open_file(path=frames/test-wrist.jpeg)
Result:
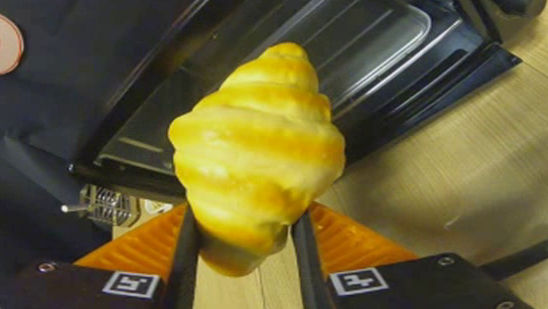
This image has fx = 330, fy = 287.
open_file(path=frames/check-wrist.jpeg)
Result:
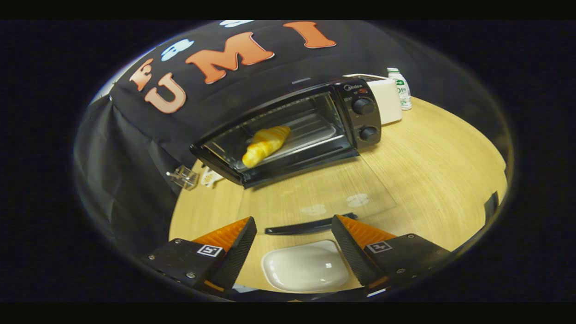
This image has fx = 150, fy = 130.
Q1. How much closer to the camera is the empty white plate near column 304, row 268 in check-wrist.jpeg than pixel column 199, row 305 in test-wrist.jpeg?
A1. 16.1 centimeters

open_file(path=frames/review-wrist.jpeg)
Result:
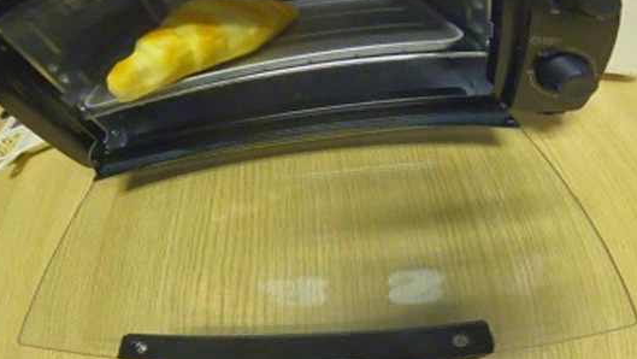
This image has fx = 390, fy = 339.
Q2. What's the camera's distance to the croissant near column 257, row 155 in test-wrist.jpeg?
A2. 11.9 centimeters

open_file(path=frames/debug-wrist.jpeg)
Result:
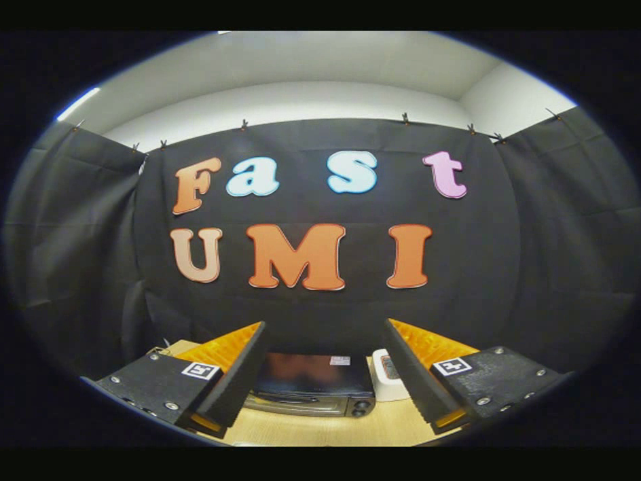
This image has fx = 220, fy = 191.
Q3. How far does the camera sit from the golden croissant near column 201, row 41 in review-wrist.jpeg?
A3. 22.0 centimeters

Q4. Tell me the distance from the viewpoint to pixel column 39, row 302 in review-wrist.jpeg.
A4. 23.1 centimeters

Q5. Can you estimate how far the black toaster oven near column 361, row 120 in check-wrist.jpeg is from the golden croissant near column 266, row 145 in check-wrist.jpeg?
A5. 20.4 centimeters

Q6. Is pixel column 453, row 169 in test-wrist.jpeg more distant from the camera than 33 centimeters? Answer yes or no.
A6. no

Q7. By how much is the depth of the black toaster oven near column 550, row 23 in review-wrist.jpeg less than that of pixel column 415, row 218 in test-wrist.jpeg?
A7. 6.2 centimeters

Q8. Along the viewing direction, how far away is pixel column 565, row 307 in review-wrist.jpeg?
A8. 17.5 centimeters

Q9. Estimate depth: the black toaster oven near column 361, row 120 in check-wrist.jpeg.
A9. 23.6 centimeters

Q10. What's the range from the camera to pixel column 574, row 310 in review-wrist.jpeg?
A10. 17.3 centimeters

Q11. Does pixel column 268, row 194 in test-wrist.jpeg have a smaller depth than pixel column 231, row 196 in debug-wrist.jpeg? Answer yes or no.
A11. yes

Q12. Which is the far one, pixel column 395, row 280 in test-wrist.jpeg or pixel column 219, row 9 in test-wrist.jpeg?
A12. pixel column 219, row 9 in test-wrist.jpeg

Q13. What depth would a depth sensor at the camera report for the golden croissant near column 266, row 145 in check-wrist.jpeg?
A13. 32.6 centimeters

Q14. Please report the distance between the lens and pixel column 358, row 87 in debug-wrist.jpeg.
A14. 137.3 centimeters

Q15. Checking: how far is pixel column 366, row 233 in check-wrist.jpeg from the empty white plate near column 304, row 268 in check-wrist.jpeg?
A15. 16.6 centimeters

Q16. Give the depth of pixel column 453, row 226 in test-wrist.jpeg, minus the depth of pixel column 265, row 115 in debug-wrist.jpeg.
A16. -112.1 centimeters

